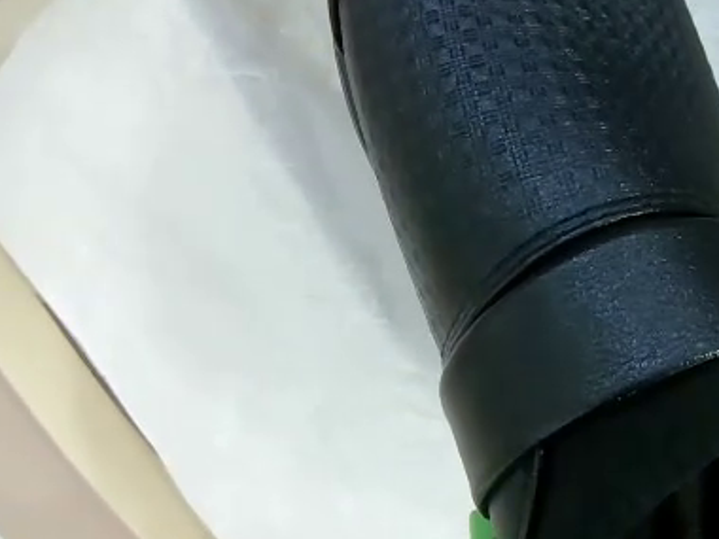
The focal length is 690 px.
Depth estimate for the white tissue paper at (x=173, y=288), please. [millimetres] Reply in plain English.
Approximately 288 mm.
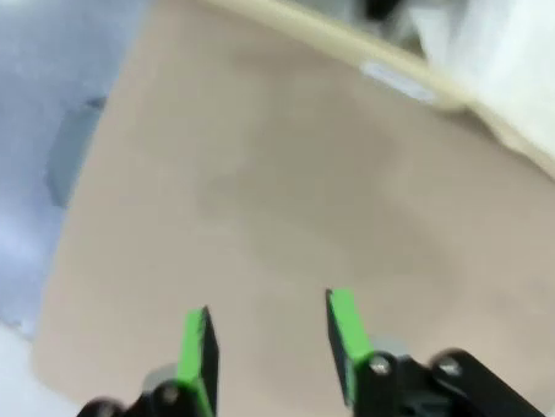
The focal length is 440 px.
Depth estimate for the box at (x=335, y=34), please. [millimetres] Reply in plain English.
Approximately 244 mm.
